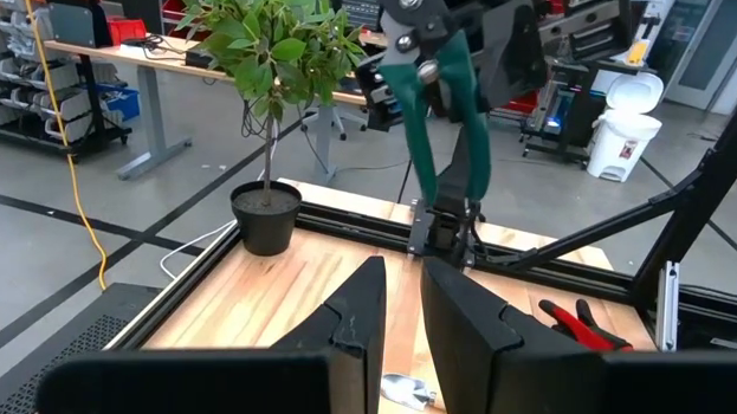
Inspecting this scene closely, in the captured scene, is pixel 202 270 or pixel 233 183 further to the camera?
pixel 233 183

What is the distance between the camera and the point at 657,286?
0.66 m

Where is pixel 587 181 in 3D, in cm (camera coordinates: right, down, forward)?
(202.9, -23.6, 352.8)

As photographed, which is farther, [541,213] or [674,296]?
[541,213]

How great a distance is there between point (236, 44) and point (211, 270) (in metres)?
0.36

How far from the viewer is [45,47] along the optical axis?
215.5 centimetres

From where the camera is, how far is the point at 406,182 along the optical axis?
9.943 ft

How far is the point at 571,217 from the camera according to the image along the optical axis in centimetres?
287.0

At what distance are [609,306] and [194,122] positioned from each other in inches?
139.82

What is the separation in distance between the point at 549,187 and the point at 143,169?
10.364 feet

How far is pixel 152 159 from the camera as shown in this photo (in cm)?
266.4

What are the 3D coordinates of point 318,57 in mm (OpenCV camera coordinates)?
(-68, -203, 522)

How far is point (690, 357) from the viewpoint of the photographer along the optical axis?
1.38 inches

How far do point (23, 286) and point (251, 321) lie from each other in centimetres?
167.2

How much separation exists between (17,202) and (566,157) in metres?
4.38

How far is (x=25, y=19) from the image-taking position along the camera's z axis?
6.888 feet

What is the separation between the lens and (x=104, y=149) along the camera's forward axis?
2764 millimetres

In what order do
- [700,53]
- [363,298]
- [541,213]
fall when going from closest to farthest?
1. [363,298]
2. [541,213]
3. [700,53]

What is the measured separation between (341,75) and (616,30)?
0.38 m

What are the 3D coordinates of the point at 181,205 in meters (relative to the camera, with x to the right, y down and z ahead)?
(-1.126, -0.011, 2.302)

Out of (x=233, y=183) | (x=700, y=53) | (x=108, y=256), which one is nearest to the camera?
(x=108, y=256)

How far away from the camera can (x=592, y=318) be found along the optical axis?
1.854 ft

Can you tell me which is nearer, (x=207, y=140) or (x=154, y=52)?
(x=154, y=52)
